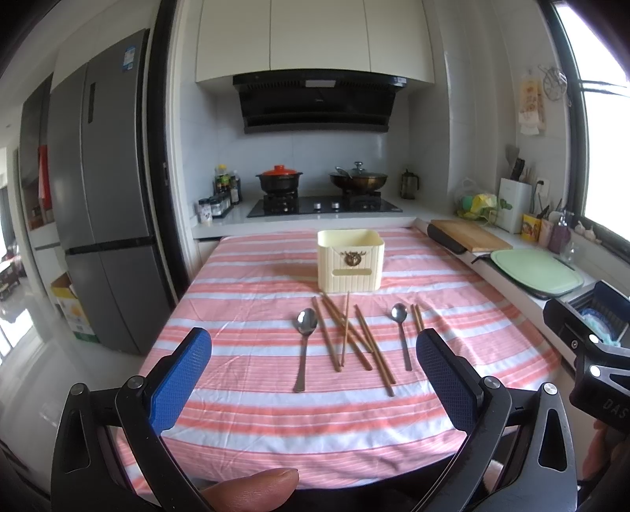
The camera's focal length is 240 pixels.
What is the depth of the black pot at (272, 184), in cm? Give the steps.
Actual size ≈ 19.3 cm
Edge pixels: (260, 184), (298, 182)
Apparent size = sqrt((298 - 260)^2 + (184 - 182)^2) = 38 px
Distance from the camera = focal length * actual size / apparent size = 240 * 19.3 / 38 = 121.9 cm
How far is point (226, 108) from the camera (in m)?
1.234
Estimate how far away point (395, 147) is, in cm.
141.6
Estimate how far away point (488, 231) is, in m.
0.784
